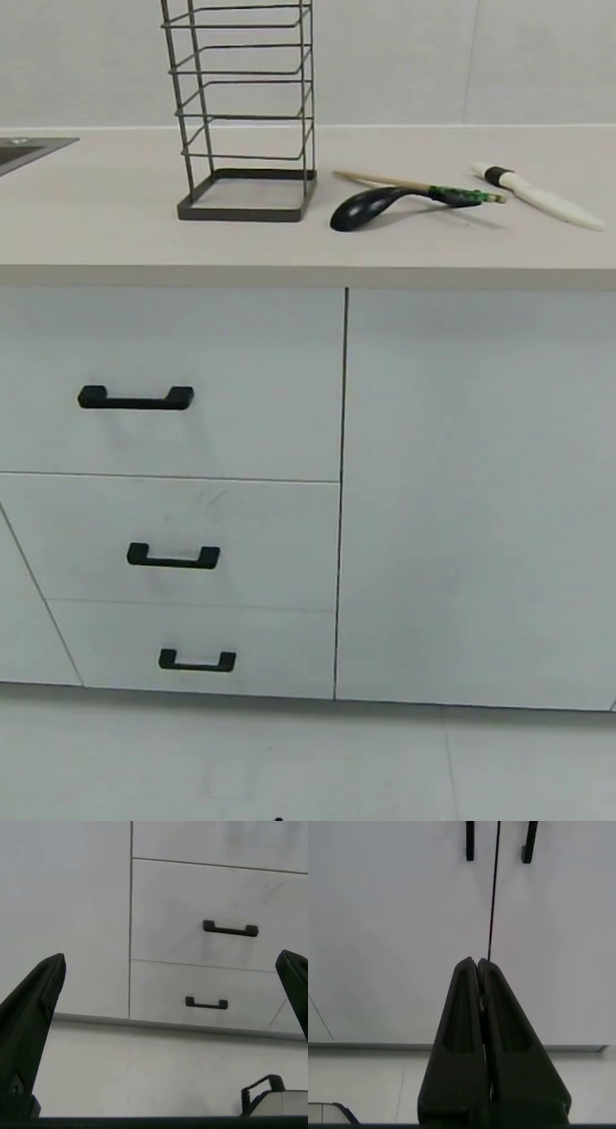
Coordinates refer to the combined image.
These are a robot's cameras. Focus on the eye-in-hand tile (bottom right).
* **distance between the spot at pixel (x=555, y=885) and the cabinet doors @ (x=382, y=932):** 281mm
* **the cabinet doors @ (x=382, y=932) range from camera:** 470mm
* **the spot at pixel (x=609, y=1077) compared to the spot at pixel (x=469, y=914), nearer:** the spot at pixel (x=469, y=914)
* **the spot at pixel (x=590, y=945) observed depth:** 476mm
* **the spot at pixel (x=555, y=885) depth:** 406mm
* **distance from camera to the spot at pixel (x=403, y=1057):** 758mm
* **measured depth of the spot at pixel (x=322, y=883):** 418mm
